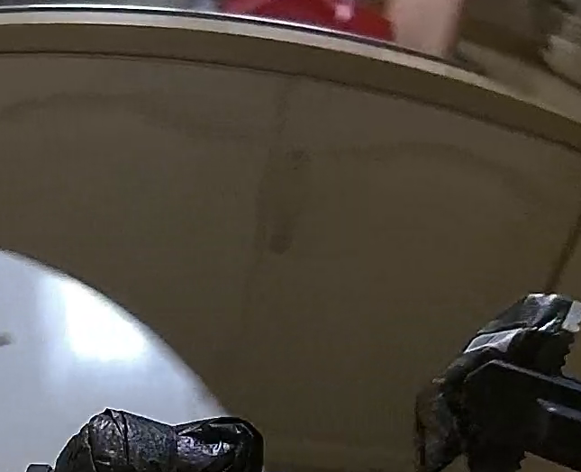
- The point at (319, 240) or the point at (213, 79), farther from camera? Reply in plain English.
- Out of the point at (319, 240) and the point at (213, 79), the one further from the camera is the point at (319, 240).
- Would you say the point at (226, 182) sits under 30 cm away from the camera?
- no
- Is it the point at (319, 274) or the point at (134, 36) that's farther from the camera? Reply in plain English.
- Ranking the point at (319, 274) and the point at (134, 36) by depth, the farther comes out as the point at (319, 274).
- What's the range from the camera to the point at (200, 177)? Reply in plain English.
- Measured from the camera, the point at (200, 177) is 70.5 cm away.
